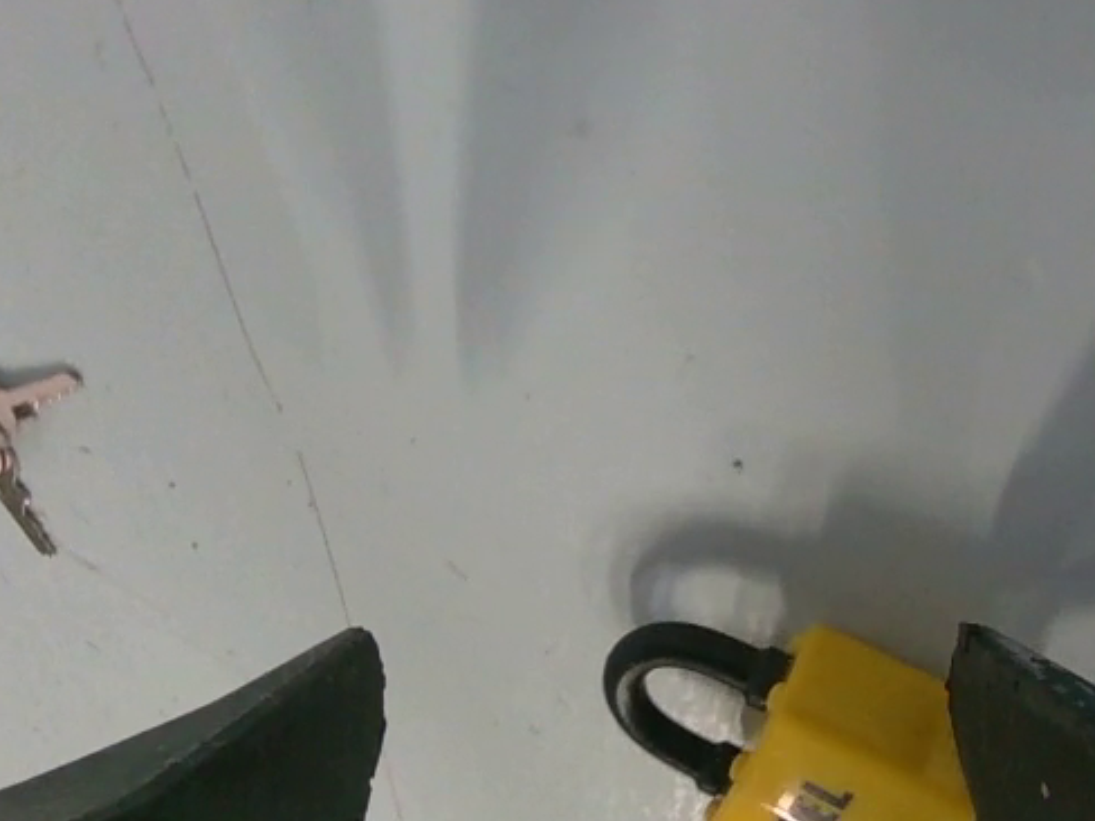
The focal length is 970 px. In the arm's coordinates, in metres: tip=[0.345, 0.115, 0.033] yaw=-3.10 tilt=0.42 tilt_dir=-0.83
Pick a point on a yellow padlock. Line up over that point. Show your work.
Yellow padlock: at (844, 775)
Going straight down, the gripper lands at: (701, 562)
Offset right in the picture ≈ 0.030 m
Offset up in the picture ≈ -0.017 m
Picture right, in the arm's axes = (cos(yaw), sin(yaw)) = (cos(-3.10), sin(-3.10)) = (-0.999, -0.042)
Picture up, in the arm's axes = (-sin(yaw), cos(yaw)) = (0.042, -0.999)
Move = offset right * picture right + offset up * picture up = 0.030 * (-0.999, -0.042) + (-0.017) * (0.042, -0.999) = (-0.031, 0.016) m
Target = tip + move = (0.345, 0.115) + (-0.031, 0.016) = (0.314, 0.131) m
Distance to move = sqrt((-0.031)^2 + 0.016^2) = 0.035 m
Already lined up (within 0.02 m)? 0.035 >= 0.02, so no
